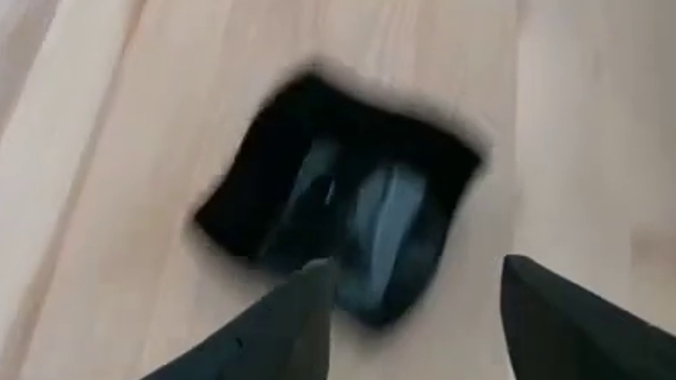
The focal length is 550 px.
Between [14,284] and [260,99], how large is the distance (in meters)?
0.127

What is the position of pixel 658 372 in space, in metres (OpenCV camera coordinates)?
(0.036, 0.020, 0.060)

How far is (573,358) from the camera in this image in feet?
0.244

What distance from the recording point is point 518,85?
0.799 feet

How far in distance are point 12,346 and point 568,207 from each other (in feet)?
0.741

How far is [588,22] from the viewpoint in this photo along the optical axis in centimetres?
25.3

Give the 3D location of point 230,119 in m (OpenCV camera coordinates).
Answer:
(-0.048, -0.032, 0.249)

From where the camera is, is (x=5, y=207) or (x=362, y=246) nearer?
(x=362, y=246)

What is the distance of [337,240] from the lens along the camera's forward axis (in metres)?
0.198

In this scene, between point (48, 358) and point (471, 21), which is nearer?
point (48, 358)

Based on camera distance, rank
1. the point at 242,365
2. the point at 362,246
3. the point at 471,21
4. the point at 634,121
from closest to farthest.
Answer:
the point at 242,365 → the point at 362,246 → the point at 634,121 → the point at 471,21

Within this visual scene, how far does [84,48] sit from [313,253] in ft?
0.539

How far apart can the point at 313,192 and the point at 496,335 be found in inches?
3.40

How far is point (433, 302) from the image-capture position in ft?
0.688

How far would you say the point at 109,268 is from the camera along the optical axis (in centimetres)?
22.6

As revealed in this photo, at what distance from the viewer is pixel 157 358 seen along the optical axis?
0.211m

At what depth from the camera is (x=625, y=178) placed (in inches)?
8.74

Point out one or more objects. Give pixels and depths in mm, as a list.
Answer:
- small glossy black plate (340, 199): 202 mm
